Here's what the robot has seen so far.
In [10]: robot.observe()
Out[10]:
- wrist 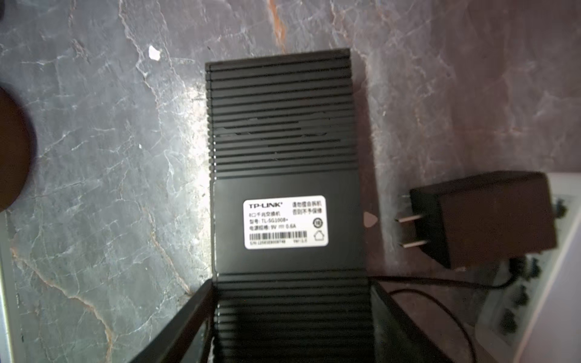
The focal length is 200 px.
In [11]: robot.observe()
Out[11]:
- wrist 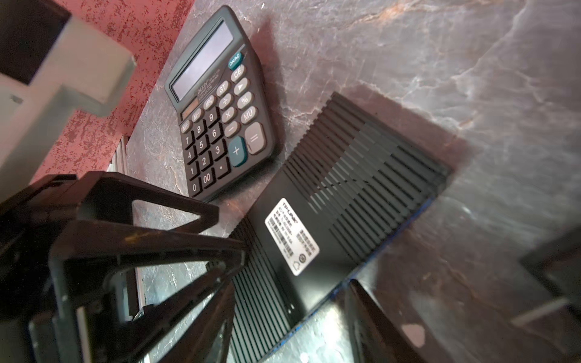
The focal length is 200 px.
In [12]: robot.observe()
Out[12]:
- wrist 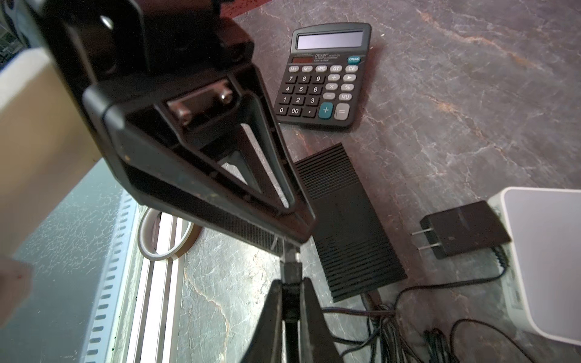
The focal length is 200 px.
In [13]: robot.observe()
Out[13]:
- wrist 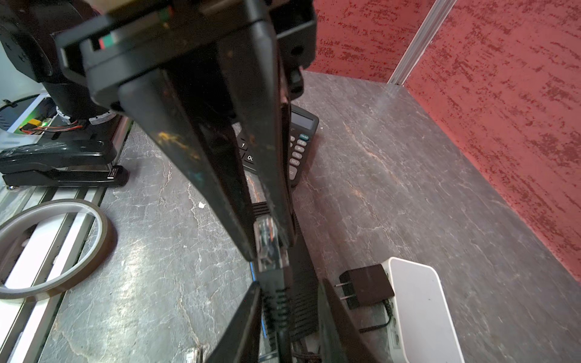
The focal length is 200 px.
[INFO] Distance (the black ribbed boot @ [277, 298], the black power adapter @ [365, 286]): 7.4in
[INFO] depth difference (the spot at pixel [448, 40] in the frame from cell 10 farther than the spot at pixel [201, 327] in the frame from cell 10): 1.4in
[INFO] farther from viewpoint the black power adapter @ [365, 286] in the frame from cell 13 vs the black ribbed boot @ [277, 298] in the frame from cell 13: the black power adapter
